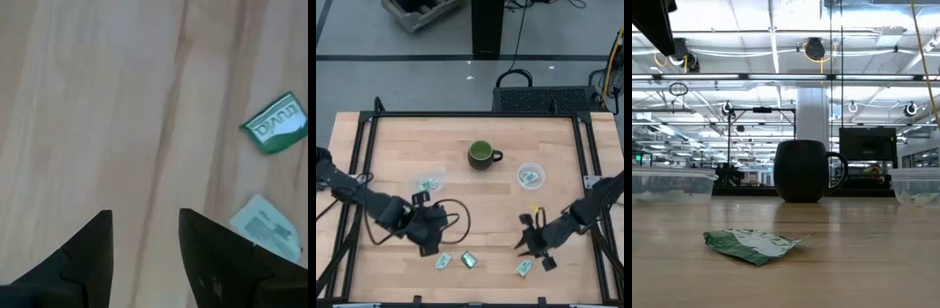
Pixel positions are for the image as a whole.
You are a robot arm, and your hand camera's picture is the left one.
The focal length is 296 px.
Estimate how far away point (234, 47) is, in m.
0.26
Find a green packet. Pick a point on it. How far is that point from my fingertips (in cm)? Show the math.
Where the fingertips would meet: at (143, 218), depth ~ 11.0 cm
Green packet: at (278, 123), depth ~ 24.7 cm
Forward = object depth - fingertip depth = 24.7 - 11.0 = 13.7 cm
Right of the fingertips ~ 12.6 cm
Down from the fingertips ~ -5.6 cm
Distance = sqrt(forward**2 + right**2 + down**2) = sqrt(13.7**2 + 12.6**2 + (-5.6)**2) = 19.4 cm
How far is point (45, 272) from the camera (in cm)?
6.2
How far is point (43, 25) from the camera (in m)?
0.28
